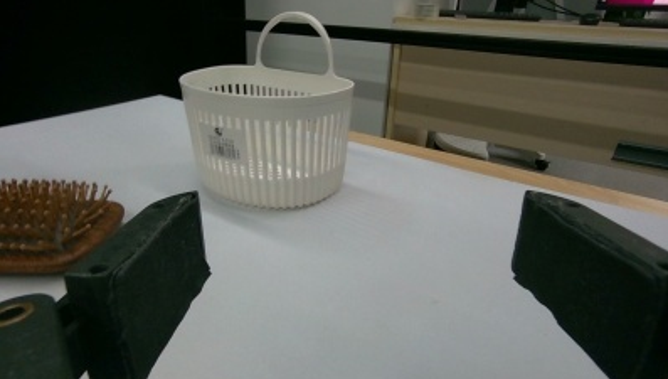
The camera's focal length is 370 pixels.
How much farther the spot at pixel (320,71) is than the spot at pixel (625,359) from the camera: 155.1 cm.
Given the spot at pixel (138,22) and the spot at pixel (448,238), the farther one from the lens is the spot at pixel (138,22).
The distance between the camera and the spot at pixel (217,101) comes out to 28.2 cm.
